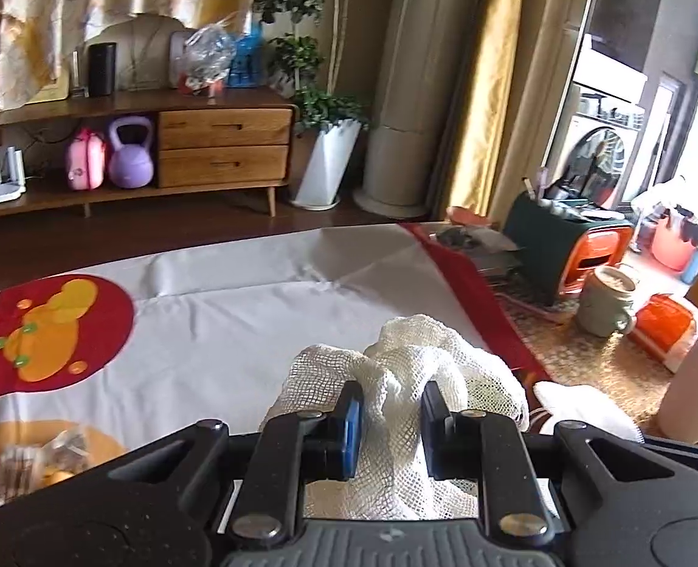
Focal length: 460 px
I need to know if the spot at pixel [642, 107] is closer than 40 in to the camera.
no
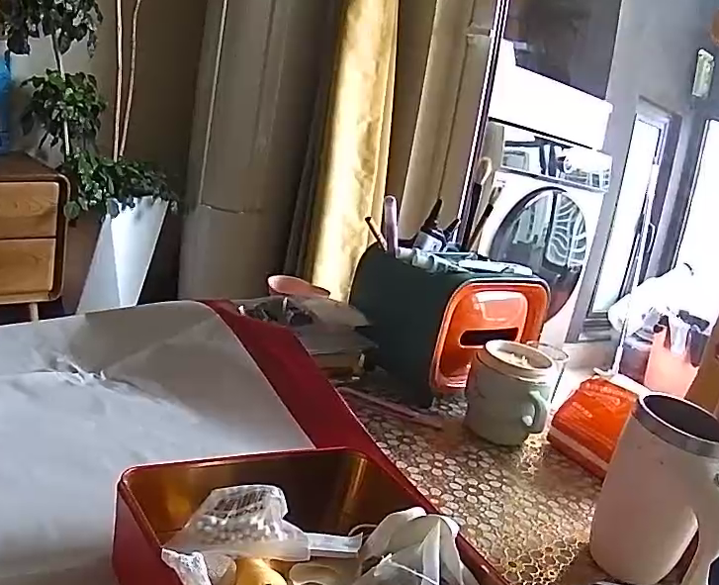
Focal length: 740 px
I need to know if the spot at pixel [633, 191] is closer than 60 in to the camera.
no
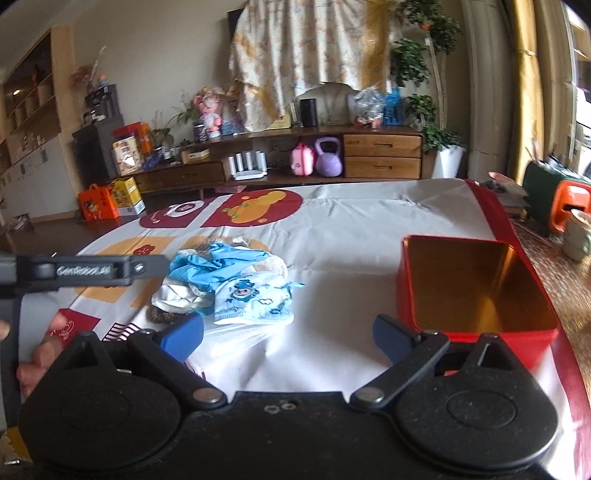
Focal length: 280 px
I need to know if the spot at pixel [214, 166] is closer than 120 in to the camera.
yes
